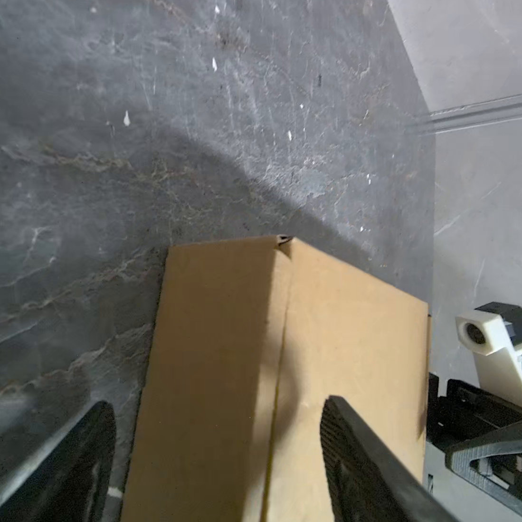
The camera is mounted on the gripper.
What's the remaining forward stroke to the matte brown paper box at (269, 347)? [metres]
0.010
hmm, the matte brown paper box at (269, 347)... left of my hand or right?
right
